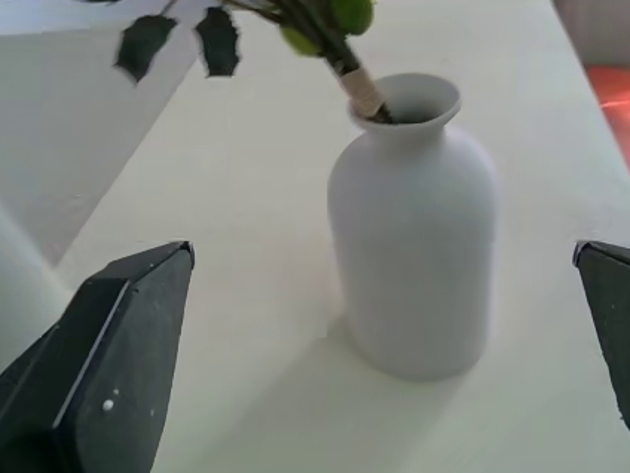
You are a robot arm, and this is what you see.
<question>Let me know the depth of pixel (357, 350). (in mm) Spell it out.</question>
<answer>Three hundred twenty millimetres.</answer>
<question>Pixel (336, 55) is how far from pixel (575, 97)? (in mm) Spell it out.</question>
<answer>Three hundred fifty-three millimetres.</answer>
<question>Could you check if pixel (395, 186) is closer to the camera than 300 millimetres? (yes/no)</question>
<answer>Yes.</answer>
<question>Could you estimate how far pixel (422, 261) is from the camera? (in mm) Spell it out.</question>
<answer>Two hundred forty-six millimetres.</answer>
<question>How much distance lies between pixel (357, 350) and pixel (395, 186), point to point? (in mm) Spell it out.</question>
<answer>One hundred twenty millimetres.</answer>
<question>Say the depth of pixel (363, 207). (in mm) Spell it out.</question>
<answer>Two hundred forty-one millimetres.</answer>
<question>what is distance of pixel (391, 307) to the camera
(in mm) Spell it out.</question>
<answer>Two hundred sixty-three millimetres.</answer>
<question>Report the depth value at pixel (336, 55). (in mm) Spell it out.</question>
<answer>Two hundred twelve millimetres.</answer>
